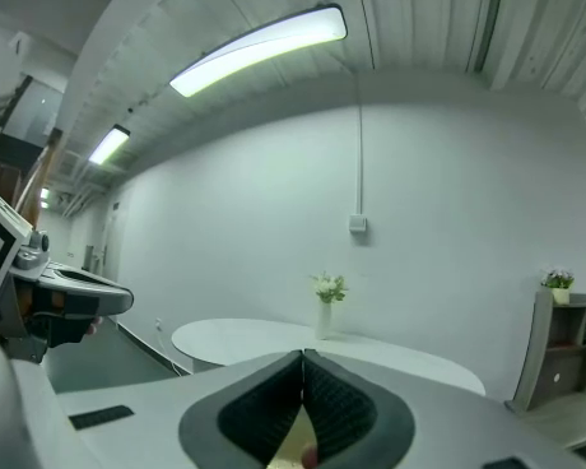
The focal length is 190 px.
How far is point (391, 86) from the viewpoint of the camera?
3.352 ft

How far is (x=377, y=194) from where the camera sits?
94.9 centimetres

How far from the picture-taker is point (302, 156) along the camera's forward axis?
1.192m

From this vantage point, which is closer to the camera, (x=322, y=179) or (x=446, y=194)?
(x=446, y=194)

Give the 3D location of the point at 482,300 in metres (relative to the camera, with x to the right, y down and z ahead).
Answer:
(0.876, 0.283, 0.627)

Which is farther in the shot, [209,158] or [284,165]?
[209,158]

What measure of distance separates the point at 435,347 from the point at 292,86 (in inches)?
77.58

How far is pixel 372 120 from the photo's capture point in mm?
1036

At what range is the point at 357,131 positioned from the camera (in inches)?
41.88

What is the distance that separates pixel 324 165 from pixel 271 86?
3.133 ft

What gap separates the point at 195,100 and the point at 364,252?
2.032m

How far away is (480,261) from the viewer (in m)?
0.666

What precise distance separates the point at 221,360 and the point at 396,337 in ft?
2.559

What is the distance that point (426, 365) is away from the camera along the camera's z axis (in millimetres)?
508

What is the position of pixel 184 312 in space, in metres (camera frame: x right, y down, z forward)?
(-0.928, 0.637, 1.438)

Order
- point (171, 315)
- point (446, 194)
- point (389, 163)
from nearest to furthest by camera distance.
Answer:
point (446, 194) < point (389, 163) < point (171, 315)

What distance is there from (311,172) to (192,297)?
4.216 feet

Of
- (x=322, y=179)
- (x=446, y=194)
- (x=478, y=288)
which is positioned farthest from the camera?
(x=322, y=179)

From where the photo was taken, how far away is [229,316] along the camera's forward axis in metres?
1.214

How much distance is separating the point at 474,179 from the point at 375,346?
3.168 ft

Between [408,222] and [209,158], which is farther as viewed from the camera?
[209,158]

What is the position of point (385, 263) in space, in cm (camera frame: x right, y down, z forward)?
(44.9, 13.4, 86.9)

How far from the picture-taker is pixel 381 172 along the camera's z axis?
0.960 metres
